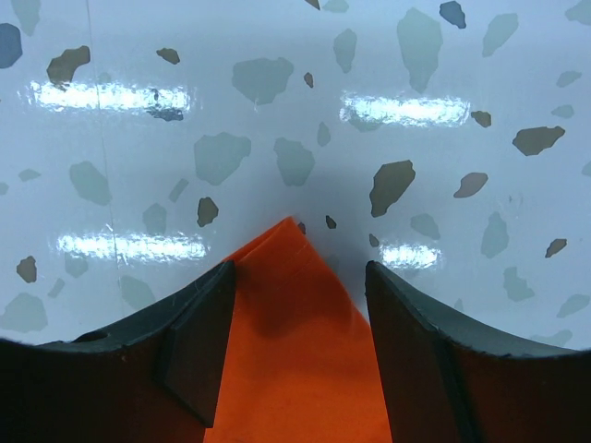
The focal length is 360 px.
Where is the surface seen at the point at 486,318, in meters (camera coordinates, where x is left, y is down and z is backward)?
(-0.082, 0.041, -0.162)

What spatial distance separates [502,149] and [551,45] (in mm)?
38

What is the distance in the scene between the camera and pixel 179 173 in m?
0.140

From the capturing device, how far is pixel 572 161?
0.140m

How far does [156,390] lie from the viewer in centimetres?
7.0

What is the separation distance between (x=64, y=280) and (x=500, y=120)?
0.187 metres

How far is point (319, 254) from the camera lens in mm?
151

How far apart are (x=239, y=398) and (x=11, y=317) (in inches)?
4.22

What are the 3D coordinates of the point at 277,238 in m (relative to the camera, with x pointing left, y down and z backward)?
(0.010, 0.005, -0.146)

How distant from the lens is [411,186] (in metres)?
0.143

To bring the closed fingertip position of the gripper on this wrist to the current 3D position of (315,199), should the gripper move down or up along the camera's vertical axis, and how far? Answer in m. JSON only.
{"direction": "up", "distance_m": 0.029}

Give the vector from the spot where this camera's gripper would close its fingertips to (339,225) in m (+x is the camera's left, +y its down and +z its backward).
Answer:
(-0.016, -0.019, 0.002)

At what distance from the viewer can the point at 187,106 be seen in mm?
132

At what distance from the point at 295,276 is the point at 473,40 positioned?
0.359 ft

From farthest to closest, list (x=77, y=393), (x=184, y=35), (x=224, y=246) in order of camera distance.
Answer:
(x=224, y=246)
(x=184, y=35)
(x=77, y=393)

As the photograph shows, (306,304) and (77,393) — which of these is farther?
(306,304)

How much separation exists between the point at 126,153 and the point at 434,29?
0.120 meters

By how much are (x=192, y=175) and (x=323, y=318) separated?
0.079 meters

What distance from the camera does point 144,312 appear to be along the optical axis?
0.092 m

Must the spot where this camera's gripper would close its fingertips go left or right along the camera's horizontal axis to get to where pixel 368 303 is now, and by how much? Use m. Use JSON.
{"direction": "right", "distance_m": 0.027}

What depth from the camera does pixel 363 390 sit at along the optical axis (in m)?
0.164

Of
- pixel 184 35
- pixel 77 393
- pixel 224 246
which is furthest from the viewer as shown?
pixel 224 246

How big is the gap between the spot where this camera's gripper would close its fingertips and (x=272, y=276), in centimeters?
1.1

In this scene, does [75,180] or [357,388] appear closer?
[75,180]

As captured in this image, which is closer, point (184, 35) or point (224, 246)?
point (184, 35)

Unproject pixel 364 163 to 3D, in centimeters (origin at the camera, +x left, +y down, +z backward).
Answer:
(-2.4, -2.4, -14.0)

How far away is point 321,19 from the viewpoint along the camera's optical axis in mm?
124
